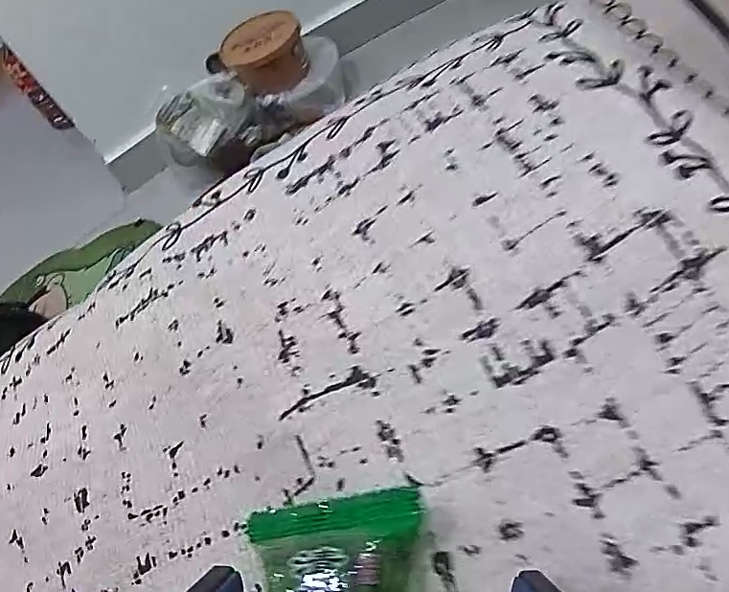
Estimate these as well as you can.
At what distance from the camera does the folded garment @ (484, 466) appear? I can't see the folded garment here.
closest to cam between the cloth @ (643, 354) and pixel (562, 64)? The cloth @ (643, 354) is nearer the lens.
Does the gap between the lens and pixel (199, 53) exceed 300 cm? No
